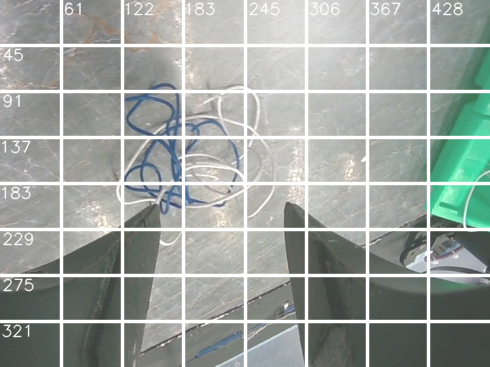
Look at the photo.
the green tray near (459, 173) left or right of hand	right
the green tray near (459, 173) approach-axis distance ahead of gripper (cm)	11
